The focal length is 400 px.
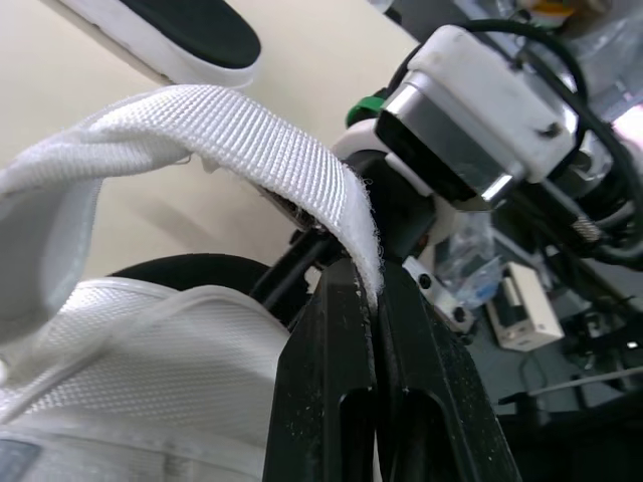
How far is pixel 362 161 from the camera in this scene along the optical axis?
151mm

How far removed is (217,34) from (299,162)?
0.688 feet

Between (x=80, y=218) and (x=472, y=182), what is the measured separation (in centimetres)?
9.0

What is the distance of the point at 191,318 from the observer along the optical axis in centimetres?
10.6

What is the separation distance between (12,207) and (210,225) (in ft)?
0.451

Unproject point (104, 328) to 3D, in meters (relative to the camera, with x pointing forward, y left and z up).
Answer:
(0.093, 0.052, -0.021)

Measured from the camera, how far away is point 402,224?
13.9 centimetres

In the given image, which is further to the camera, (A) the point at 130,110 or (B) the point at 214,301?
(B) the point at 214,301

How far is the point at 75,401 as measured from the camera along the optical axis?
3.16 inches

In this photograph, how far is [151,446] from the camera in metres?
0.081

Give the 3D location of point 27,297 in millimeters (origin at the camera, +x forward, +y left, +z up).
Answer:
(81, 62, -12)

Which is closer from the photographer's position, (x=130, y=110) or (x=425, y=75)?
(x=130, y=110)

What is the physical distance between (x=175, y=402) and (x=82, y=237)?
0.042m

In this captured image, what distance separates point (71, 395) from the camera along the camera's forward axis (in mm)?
80

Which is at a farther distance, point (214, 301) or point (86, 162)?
point (214, 301)

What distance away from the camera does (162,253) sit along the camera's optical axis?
0.582ft

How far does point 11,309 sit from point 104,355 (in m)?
0.021

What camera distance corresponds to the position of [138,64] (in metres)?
0.230

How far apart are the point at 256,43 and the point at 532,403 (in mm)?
536

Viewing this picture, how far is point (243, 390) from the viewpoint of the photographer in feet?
0.325

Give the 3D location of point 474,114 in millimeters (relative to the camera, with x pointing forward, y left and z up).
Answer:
(95, -36, 30)
